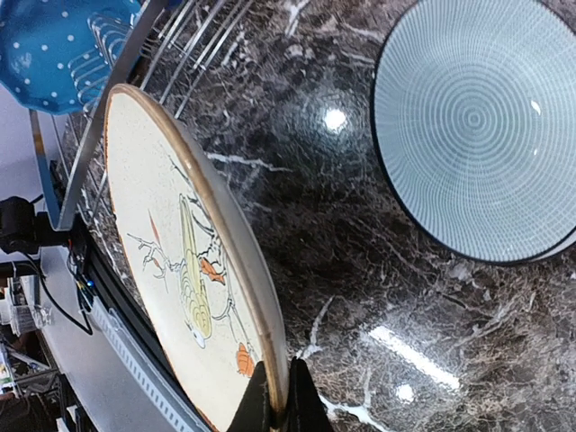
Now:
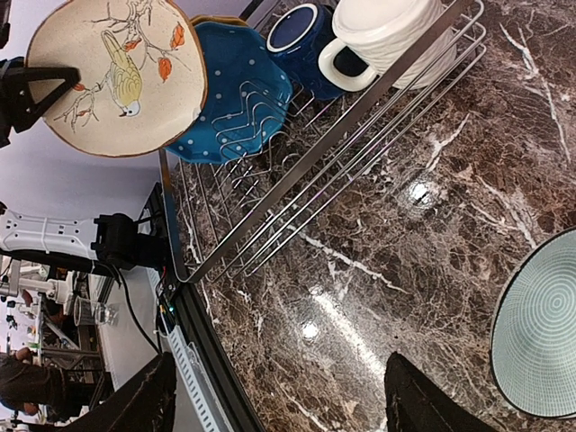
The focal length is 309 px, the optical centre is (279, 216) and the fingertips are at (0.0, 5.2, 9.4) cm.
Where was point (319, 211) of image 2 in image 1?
[187, 118]
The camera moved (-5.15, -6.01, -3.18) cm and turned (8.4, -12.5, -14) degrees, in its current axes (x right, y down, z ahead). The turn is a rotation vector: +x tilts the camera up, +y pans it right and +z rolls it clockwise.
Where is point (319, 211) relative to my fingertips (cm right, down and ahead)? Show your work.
In image 1: (187, 118)
Lens distortion: too large to triangulate
Depth by eye ≈ 31.3 cm
Right of the camera = (x - centre x) × depth / focal length = (319 - 279) × 31.3 / 309 = 4.1 cm
Down from the camera = (y - centre y) × depth / focal length = (211 - 216) × 31.3 / 309 = -0.5 cm
Offset = (right, down, depth) - fingertips = (4.1, -0.5, 31.3) - (0.0, 5.2, 9.4) = (4.1, -5.7, 21.9) cm
Would closing now pinch that exact spot? no
